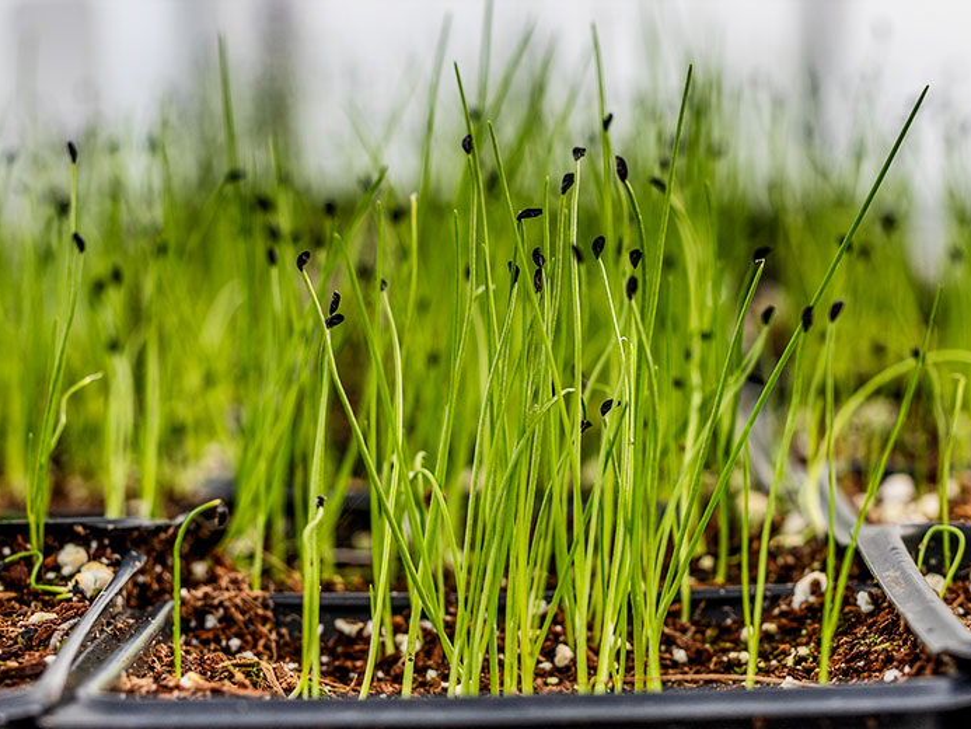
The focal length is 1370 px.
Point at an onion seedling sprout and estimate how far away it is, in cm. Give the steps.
Position in the image: (180, 572)
Endpoints: (174, 676), (206, 501)
Span in pixels = sqrt((206 - 174)**2 + (676 - 501)**2) = 178 px
Physical span ~ 1.3 cm
Distance from the camera = focal length * physical span / span in pixels = 1370 * 1.3 / 178 = 10.0 cm
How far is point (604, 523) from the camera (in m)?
0.09
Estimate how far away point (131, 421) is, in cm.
11.9
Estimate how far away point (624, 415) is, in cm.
8.4
